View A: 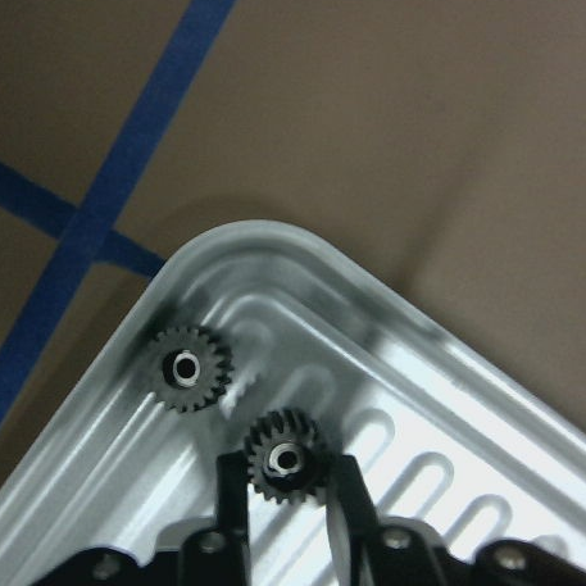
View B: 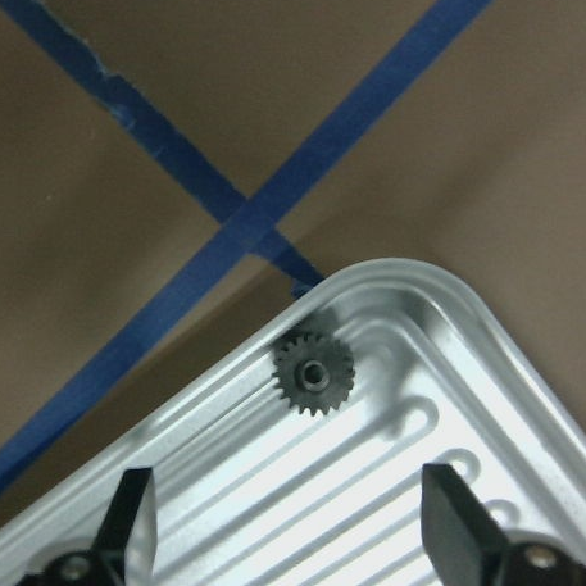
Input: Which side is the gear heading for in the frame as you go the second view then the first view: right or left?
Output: left
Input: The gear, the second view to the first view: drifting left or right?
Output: left
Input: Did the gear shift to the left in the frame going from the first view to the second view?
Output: no
